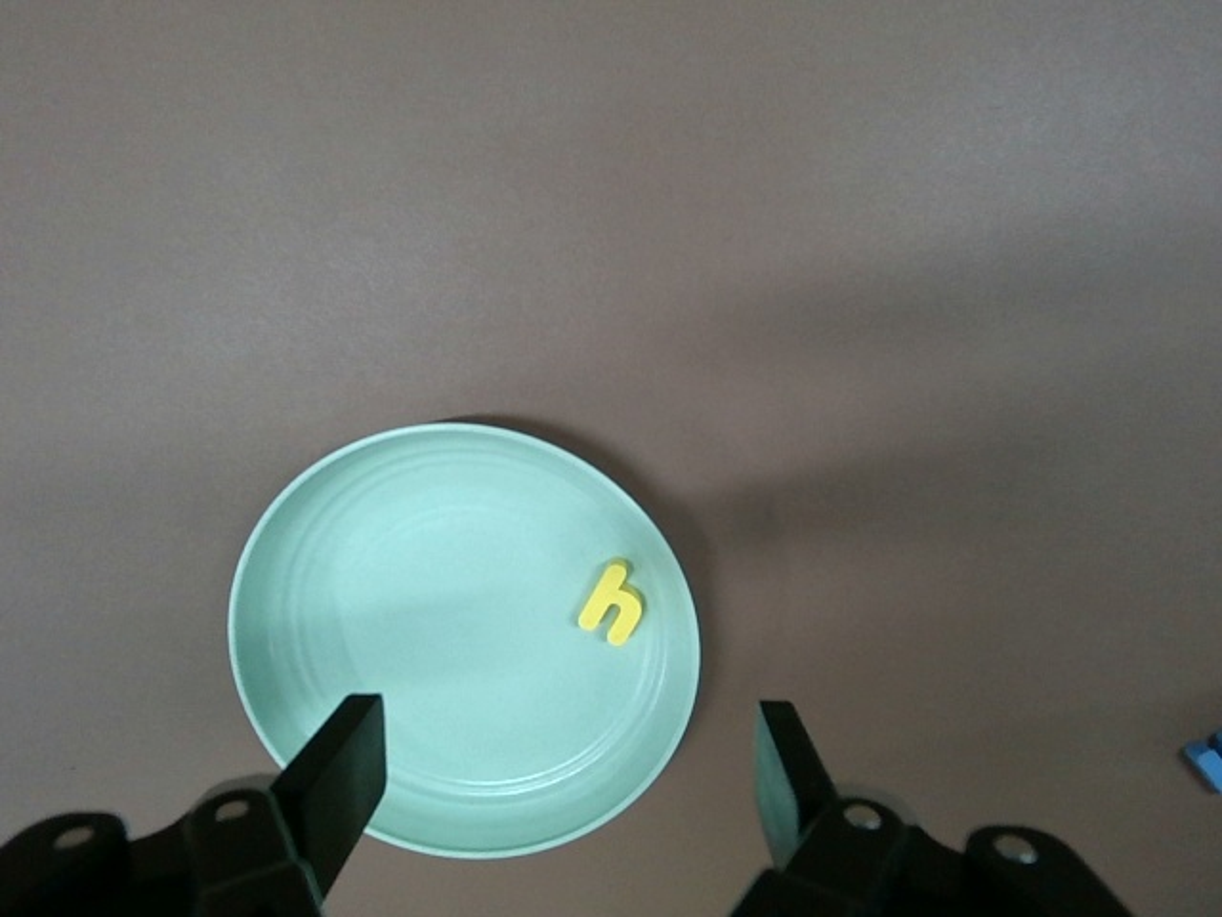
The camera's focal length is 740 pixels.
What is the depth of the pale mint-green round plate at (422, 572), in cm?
31.0
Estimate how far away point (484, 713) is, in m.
0.34
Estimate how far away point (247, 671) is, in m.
0.32
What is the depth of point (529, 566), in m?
0.33
